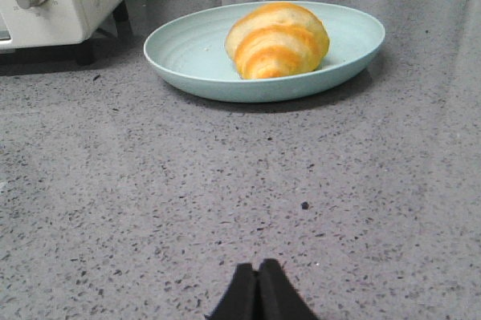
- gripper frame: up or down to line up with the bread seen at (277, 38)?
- Up
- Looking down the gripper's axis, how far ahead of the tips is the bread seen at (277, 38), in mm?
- Roughly 210 mm
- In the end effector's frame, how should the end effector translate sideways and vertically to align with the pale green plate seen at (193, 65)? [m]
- Left 0.056 m and up 0.047 m
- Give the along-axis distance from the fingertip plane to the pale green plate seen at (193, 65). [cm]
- Roughly 27.1 cm
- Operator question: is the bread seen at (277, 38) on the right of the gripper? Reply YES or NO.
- YES
